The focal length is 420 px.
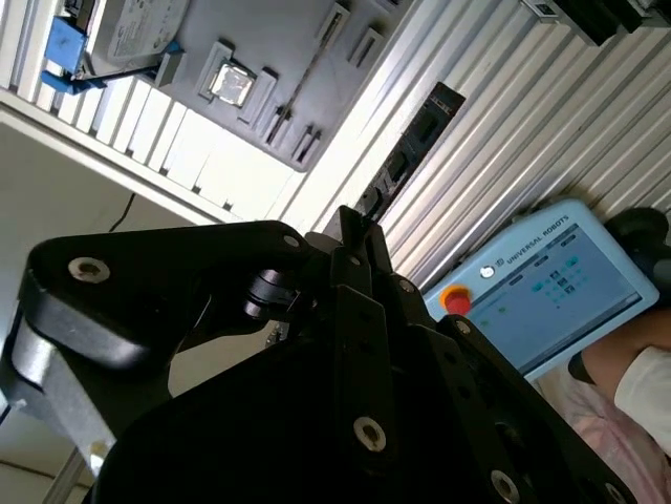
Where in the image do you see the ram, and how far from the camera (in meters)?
(409, 150), 0.153 meters

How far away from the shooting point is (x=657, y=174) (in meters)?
0.460

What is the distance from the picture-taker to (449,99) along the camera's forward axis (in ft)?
0.473

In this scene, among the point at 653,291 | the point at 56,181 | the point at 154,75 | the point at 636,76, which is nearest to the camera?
the point at 154,75

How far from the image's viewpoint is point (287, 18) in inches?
14.87

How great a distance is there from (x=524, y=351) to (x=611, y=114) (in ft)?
1.002

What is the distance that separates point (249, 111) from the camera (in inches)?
16.23

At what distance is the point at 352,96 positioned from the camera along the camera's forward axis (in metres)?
0.413

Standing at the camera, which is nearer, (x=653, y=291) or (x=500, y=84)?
(x=500, y=84)

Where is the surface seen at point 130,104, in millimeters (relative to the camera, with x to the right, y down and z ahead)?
(-209, -150, 421)

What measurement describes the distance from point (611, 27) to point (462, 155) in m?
0.197

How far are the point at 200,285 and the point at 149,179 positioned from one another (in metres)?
0.426

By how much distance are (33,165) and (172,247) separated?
0.486m

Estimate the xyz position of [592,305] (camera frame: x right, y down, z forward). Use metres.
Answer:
(0.324, 0.067, 0.514)

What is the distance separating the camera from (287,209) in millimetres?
482

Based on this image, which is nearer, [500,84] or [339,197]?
[500,84]

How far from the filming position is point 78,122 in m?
0.431

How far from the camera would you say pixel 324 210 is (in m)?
0.483
